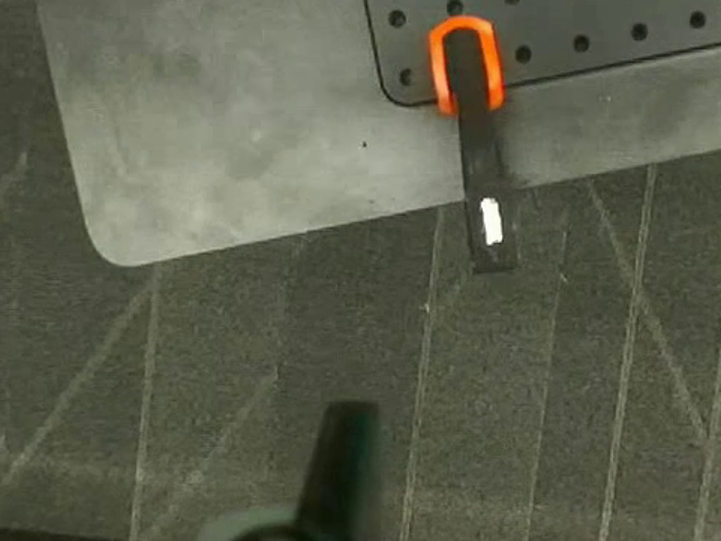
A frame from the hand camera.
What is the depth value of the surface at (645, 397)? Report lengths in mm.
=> 1218 mm
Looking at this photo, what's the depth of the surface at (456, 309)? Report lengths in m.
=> 1.23 m
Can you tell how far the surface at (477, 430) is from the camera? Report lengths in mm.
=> 1240 mm
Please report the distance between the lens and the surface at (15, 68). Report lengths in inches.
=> 50 in
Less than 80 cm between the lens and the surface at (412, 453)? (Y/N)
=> N
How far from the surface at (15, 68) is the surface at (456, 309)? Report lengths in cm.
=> 56 cm
